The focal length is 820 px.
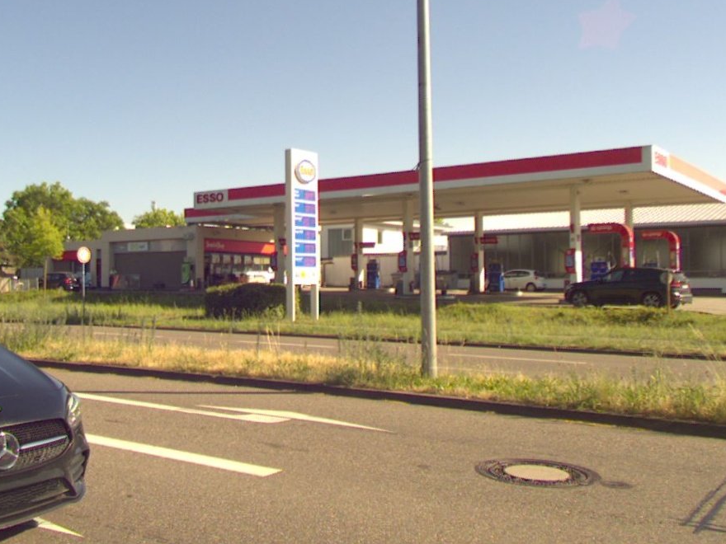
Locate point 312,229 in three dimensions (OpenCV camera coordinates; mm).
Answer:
(-2024, -1607, 32201)

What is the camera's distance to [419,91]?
10.1 metres

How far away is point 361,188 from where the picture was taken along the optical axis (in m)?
39.6

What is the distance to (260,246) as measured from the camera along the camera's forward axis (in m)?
59.9

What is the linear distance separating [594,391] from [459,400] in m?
1.33

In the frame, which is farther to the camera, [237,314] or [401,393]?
[237,314]

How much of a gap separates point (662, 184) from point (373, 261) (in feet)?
98.4

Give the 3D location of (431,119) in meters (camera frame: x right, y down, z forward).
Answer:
(0.79, -1.78, 10.17)

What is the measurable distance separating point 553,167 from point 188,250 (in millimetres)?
26705

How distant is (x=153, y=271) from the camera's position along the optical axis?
184 ft

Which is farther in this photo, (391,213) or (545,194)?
(391,213)

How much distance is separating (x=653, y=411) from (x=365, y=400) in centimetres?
292

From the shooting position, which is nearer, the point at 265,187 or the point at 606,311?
the point at 606,311

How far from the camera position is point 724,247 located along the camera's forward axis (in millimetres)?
54255

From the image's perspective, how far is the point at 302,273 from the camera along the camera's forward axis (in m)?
31.7

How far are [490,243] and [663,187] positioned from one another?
11328mm

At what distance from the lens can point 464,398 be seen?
9.26 meters

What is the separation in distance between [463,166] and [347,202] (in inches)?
305

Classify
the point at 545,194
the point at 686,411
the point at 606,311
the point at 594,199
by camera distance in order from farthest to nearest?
the point at 594,199, the point at 545,194, the point at 606,311, the point at 686,411

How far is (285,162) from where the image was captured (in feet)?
102

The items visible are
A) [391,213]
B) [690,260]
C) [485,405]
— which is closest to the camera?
[485,405]

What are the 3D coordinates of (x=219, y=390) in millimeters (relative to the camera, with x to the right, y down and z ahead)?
(-1822, 1459, 10319)

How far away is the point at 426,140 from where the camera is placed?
33.2 feet
